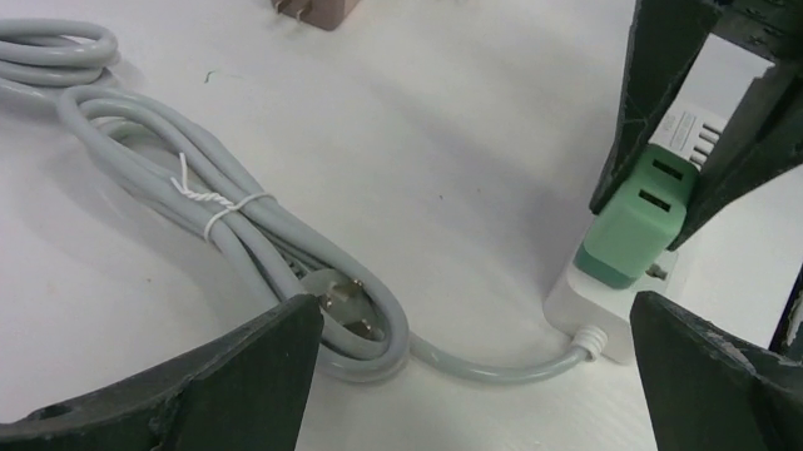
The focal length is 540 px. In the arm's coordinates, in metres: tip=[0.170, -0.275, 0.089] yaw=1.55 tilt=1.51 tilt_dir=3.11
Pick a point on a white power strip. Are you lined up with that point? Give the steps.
White power strip: at (583, 303)
Where the gripper would land if lowered vertically: (436, 403)
Offset right in the image ≈ 0.055 m
Offset up in the image ≈ 0.035 m
Image right, in the arm's axes = (cos(yaw), sin(yaw)) = (cos(1.55), sin(1.55)) = (0.021, 1.000)
Image up, in the arm's axes = (-sin(yaw), cos(yaw)) = (-1.000, 0.021)
Move = offset right × image right + offset up × image up = 0.055 × (0.021, 1.000) + 0.035 × (-1.000, 0.021) = (-0.034, 0.056) m
Goal = tip + move = (0.170, -0.275) + (-0.034, 0.056) = (0.136, -0.219) m
Length of the move = √((-0.034)² + 0.056²) = 0.066 m
Lined up (within 0.02 m)? 0.066 ≥ 0.02, so no
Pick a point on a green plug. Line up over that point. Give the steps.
Green plug: at (635, 229)
Where the gripper would land if lowered vertically: (436, 403)
Offset right in the image ≈ 0.060 m
Offset up in the image ≈ 0.042 m
Image right, in the arm's axes = (cos(yaw), sin(yaw)) = (cos(1.55), sin(1.55)) = (0.021, 1.000)
Image up, in the arm's axes = (-sin(yaw), cos(yaw)) = (-1.000, 0.021)
Move = offset right × image right + offset up × image up = 0.060 × (0.021, 1.000) + 0.042 × (-1.000, 0.021) = (-0.041, 0.061) m
Goal = tip + move = (0.170, -0.275) + (-0.041, 0.061) = (0.129, -0.214) m
Length of the move = √((-0.041)² + 0.061²) = 0.073 m
Already lined up (within 0.02 m)? 0.073 ≥ 0.02, so no
